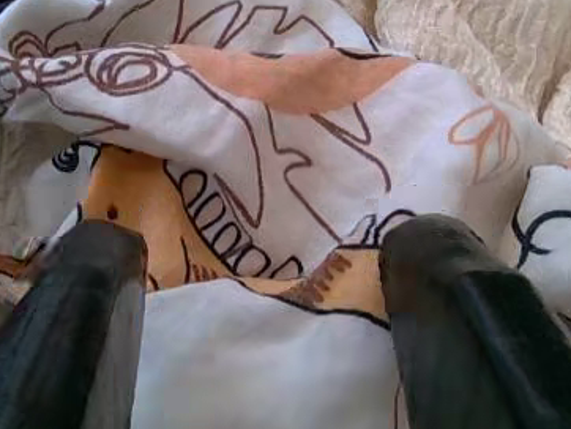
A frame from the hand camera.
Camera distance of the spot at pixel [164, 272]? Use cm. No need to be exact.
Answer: 12 cm
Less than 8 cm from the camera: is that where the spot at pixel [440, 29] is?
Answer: No
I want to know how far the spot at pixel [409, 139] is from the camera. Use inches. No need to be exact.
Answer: 5 in
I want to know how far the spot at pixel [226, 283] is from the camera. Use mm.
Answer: 116 mm
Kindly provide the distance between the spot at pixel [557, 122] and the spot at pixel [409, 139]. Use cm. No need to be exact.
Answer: 9 cm
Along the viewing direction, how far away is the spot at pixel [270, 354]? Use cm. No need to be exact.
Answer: 11 cm
